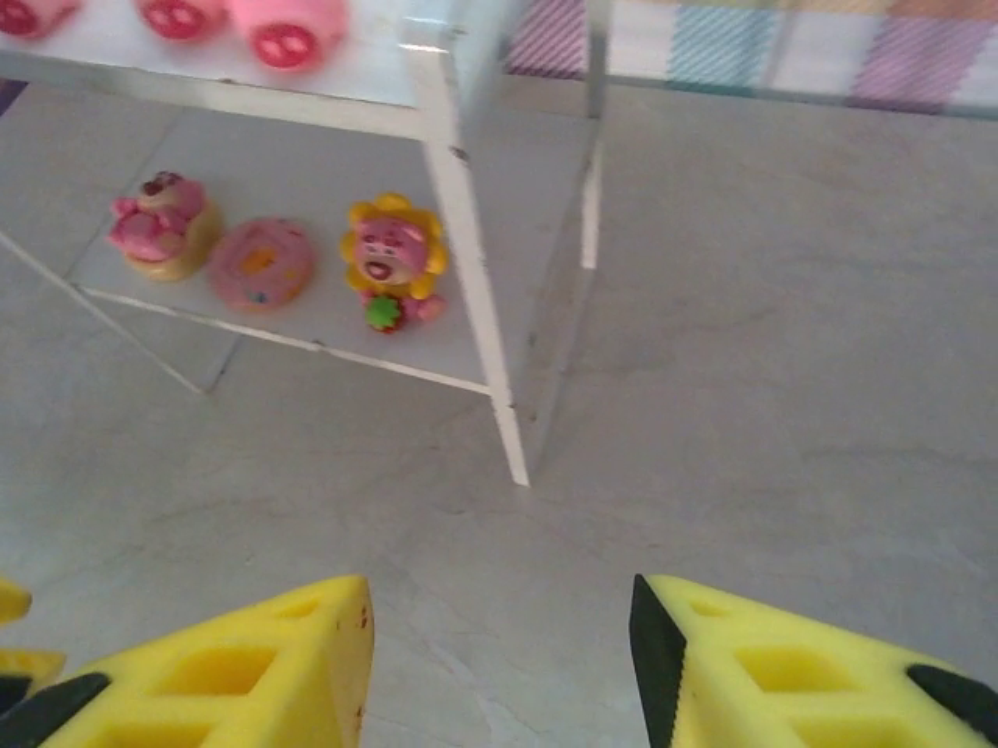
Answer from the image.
Input: how far do the fingers have to go forward to get to the top tier
Answer in centimeters. No need to be exact. Just the number.
Output: 14
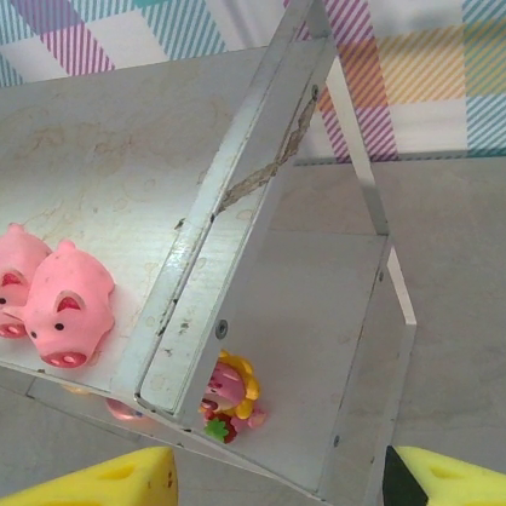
Input: how far do the fingers have to go forward to get to the pink pig at <16, 254>
Answer in centimeters. No need to be exact. Just the number.
Output: 12
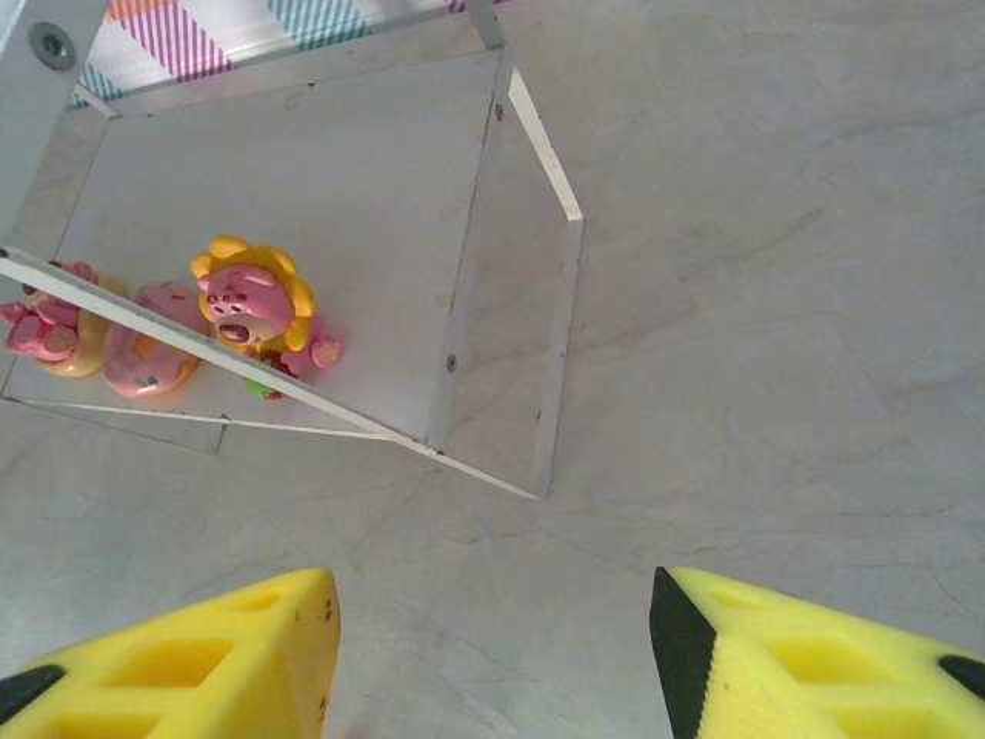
Input: how far do the fingers have to go forward to get to the pink pig at <46, 322>
Answer in centimeters. No need to be exact. Just the number.
Output: 22
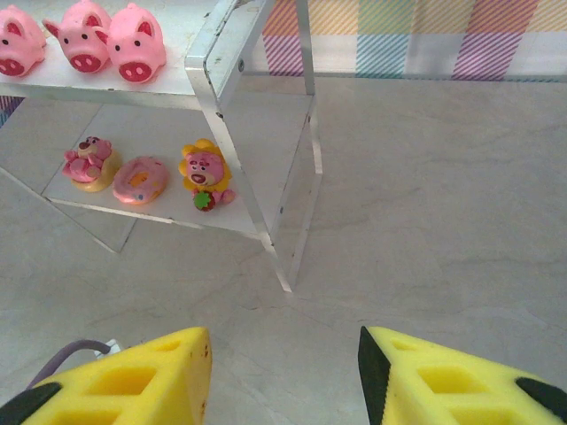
Input: how far do the fingers have to go forward to get to the pink pig at <85, 52>
Answer in centimeters. No need to be exact. Just the number.
Output: 16
